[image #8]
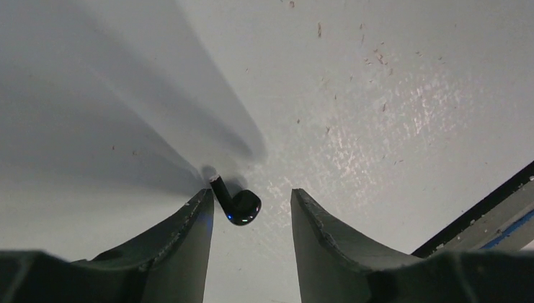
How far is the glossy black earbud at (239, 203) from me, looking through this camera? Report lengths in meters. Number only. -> 0.153
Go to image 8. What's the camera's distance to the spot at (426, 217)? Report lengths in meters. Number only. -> 0.250
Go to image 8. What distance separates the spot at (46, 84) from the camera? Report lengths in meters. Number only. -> 0.103
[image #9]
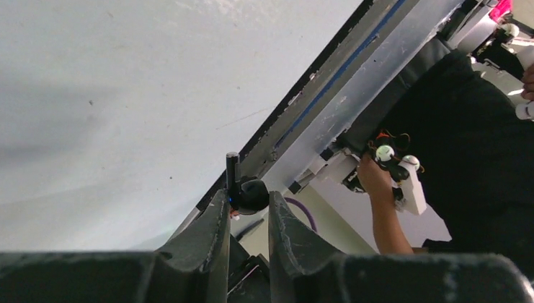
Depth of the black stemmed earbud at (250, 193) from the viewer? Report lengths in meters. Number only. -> 0.134
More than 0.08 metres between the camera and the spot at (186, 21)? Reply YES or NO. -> YES
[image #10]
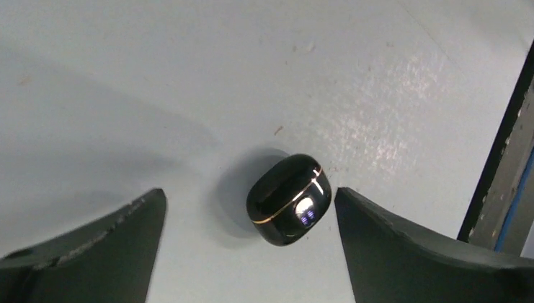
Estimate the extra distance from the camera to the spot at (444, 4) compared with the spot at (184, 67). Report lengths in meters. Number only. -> 0.095
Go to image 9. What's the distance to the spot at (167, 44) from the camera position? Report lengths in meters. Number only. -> 0.114
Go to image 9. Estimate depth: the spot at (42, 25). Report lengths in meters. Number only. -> 0.075
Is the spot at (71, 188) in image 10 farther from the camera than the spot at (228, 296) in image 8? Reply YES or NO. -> NO
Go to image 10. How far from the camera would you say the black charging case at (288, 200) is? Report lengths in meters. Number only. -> 0.171
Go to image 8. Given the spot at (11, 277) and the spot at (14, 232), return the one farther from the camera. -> spot at (14, 232)
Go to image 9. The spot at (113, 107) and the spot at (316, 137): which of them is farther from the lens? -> spot at (316, 137)
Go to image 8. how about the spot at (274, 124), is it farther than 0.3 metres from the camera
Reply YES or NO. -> NO
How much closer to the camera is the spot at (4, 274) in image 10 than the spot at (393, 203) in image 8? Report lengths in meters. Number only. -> 0.170
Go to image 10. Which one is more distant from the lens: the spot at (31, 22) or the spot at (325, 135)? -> spot at (325, 135)
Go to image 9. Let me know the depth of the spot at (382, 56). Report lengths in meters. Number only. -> 0.428
